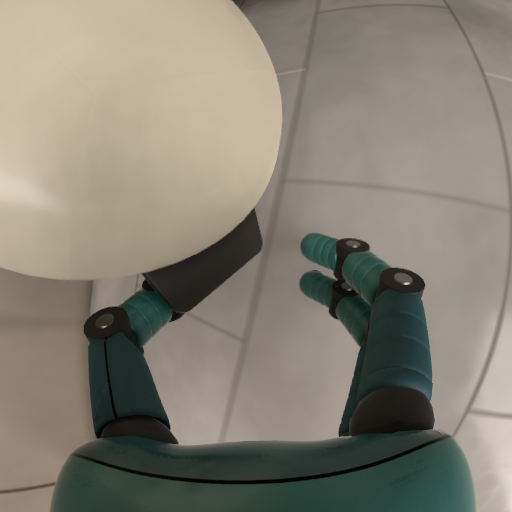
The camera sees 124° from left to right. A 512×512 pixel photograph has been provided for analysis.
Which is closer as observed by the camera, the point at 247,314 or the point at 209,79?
the point at 209,79

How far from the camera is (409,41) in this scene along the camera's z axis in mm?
141

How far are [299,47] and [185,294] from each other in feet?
1.049

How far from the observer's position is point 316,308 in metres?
0.175

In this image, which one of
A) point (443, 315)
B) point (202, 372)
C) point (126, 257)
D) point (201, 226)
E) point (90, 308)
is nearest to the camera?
point (126, 257)

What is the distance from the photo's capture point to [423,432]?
0.025m

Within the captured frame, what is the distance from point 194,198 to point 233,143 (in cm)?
3.3

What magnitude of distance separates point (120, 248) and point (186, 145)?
43 mm

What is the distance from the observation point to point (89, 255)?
0.063 meters

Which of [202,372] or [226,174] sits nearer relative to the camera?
[226,174]

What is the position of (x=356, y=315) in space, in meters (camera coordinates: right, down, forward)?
(0.044, 0.026, 0.094)

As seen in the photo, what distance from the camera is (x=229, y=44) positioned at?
8.3 centimetres

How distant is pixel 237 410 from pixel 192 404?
2.63 inches

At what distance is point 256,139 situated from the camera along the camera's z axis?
11.0 cm

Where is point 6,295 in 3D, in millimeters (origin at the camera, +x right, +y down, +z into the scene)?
(-461, 73, 257)

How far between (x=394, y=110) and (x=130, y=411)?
250 millimetres

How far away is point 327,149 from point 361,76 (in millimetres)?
98

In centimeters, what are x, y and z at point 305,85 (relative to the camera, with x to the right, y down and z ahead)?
(5.3, -18.4, 20.5)

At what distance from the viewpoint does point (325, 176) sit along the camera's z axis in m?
0.184

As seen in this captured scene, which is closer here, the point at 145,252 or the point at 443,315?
the point at 145,252

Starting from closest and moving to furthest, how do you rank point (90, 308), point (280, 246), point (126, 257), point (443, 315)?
point (126, 257) → point (443, 315) → point (280, 246) → point (90, 308)

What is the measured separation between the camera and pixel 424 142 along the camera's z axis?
0.459 feet

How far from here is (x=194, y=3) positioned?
0.064m
